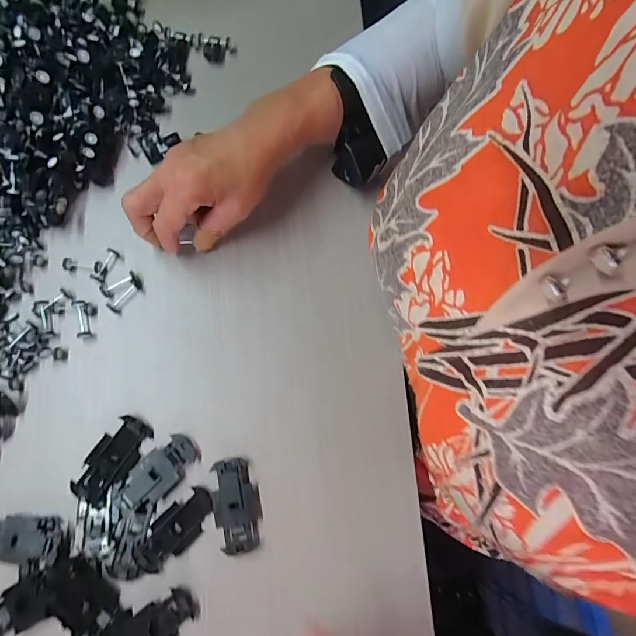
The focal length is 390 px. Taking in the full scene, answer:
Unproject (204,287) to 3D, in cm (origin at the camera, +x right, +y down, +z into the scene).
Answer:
(-10.2, -2.7, 33.9)

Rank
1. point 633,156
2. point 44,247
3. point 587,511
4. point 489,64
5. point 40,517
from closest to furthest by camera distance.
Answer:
point 633,156, point 587,511, point 489,64, point 40,517, point 44,247

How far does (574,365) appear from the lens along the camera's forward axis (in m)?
0.173

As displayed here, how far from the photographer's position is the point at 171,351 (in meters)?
0.321

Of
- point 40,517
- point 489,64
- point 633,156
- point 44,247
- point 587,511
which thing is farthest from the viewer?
point 44,247

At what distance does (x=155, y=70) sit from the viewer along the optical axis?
0.364m

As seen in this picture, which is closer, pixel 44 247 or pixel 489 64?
pixel 489 64

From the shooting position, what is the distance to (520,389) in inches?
7.69

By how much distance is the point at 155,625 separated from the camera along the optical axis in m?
0.258

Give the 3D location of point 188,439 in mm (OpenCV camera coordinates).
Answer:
(-101, 94, 295)

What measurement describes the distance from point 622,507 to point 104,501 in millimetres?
305

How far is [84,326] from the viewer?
0.309 metres

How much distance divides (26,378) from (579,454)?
1.196 feet

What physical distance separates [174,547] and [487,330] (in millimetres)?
255

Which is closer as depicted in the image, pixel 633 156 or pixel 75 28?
pixel 633 156

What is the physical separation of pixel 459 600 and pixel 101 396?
94.7cm

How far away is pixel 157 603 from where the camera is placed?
0.262 metres

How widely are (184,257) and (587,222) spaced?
281 mm

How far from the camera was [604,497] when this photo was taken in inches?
6.90

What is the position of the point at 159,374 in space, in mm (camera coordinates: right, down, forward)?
(-132, 47, 313)

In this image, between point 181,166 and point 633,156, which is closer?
point 633,156

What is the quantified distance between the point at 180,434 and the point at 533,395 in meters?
0.237

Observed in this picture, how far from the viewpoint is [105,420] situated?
0.286 m
